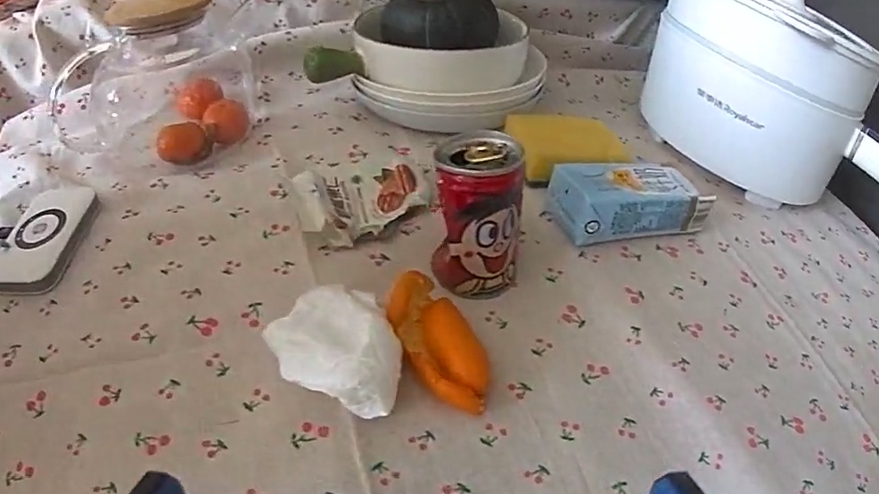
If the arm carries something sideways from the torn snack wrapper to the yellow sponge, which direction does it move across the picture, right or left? right
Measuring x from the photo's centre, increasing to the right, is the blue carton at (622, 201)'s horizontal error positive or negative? positive
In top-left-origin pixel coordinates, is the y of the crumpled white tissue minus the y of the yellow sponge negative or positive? positive
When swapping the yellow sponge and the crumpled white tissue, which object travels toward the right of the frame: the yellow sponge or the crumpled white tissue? the crumpled white tissue
